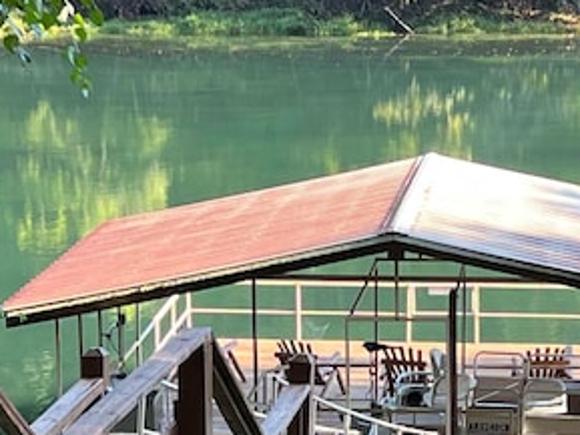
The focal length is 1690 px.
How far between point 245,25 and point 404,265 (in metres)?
28.7

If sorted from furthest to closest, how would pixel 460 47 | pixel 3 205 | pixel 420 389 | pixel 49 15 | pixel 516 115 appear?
pixel 460 47 → pixel 516 115 → pixel 3 205 → pixel 420 389 → pixel 49 15

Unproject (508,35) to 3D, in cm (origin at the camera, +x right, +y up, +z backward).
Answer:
(618, 516, -4788)

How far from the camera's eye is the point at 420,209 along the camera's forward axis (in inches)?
451

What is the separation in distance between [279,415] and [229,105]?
2988 centimetres

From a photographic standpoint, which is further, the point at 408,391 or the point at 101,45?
the point at 101,45

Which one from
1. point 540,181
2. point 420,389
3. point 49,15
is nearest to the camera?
point 49,15

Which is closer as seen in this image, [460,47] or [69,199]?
[69,199]

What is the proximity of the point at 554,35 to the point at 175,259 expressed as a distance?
37.5 m

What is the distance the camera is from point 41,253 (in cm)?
2224

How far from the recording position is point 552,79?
39247 millimetres

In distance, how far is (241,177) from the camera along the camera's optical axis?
2732 cm

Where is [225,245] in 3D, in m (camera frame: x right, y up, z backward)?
(-0.45, -0.20, -11.86)

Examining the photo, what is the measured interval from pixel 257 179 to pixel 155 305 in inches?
318

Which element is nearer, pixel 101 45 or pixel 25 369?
pixel 25 369

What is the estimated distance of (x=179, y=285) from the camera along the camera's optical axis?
1092cm

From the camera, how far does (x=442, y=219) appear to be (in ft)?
37.0

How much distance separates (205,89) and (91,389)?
32631mm

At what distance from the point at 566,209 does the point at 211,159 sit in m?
16.8

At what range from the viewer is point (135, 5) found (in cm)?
5070

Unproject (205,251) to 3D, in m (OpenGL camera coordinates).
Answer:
(-0.58, -0.24, -11.78)

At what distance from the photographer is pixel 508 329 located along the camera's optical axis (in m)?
18.1

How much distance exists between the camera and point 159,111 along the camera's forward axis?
3530 cm
